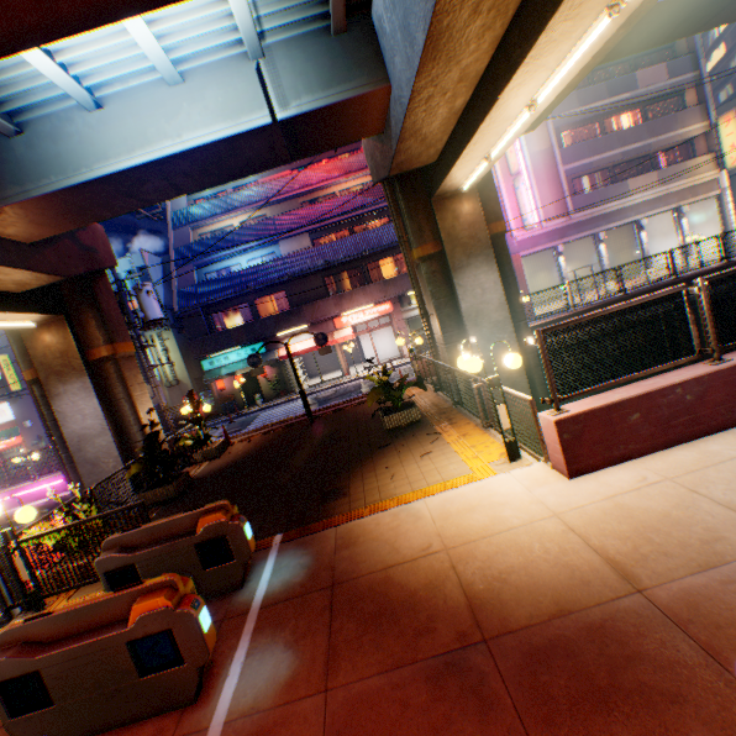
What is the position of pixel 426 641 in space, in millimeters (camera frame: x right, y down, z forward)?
(560, 2632, 3799)

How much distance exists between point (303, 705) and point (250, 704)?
58cm

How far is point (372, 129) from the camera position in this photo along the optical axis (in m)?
10.1

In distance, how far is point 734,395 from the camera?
229 inches

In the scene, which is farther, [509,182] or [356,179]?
[356,179]

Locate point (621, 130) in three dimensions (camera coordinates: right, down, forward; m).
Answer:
(16.43, -15.40, 25.96)

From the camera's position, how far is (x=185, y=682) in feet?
12.7

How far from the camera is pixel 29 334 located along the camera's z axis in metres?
12.7

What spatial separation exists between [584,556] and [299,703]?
3194mm

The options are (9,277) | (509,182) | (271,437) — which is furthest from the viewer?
(509,182)

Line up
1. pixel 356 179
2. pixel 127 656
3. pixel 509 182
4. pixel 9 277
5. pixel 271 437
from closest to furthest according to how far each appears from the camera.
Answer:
pixel 127 656, pixel 9 277, pixel 271 437, pixel 509 182, pixel 356 179

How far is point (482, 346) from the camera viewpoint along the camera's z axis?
13.5 meters

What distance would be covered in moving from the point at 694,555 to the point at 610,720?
197 cm

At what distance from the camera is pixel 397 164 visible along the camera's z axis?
35.0ft

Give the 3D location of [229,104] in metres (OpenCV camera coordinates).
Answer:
(-2.93, -5.54, 8.28)

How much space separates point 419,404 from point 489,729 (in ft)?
32.9

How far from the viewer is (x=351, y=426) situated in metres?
12.7

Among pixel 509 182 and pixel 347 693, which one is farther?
pixel 509 182

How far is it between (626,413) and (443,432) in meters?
4.24

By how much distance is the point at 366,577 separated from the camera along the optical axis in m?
5.02

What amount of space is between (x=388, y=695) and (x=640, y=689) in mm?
1917

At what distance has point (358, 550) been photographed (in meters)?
5.67
